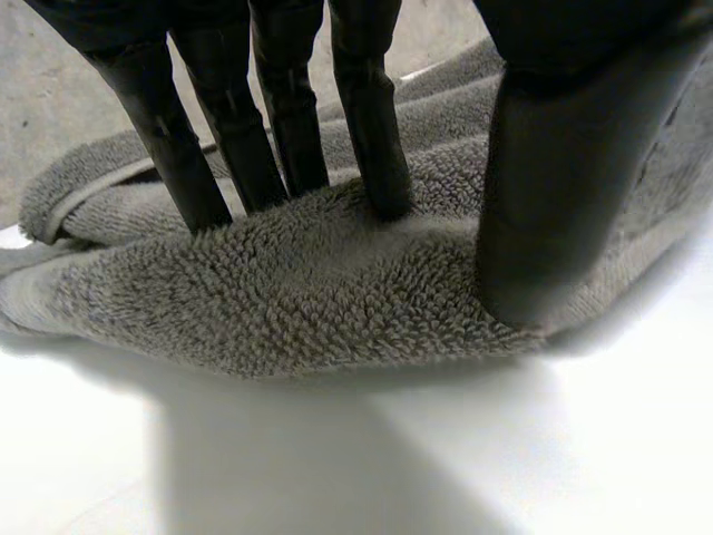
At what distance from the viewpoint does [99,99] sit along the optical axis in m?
0.532

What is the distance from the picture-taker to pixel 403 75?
0.753 metres

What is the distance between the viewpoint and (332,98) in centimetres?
69.2

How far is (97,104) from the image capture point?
53.2 cm

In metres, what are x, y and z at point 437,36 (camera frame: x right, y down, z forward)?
(0.140, -0.414, 0.766)

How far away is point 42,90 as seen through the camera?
0.501m

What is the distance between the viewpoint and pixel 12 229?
1.683 feet

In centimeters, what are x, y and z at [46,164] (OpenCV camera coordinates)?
(-37.5, -12.9, 52.2)

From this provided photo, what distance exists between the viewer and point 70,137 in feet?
1.732

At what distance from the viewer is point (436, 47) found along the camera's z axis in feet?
2.528

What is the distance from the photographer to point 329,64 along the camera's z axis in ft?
2.200
